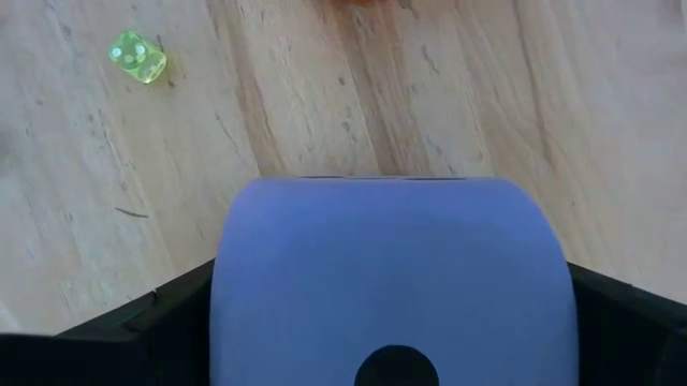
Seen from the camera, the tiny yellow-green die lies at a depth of 3.7 inches.
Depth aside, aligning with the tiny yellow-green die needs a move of 2.6 inches left and 2.3 inches up.
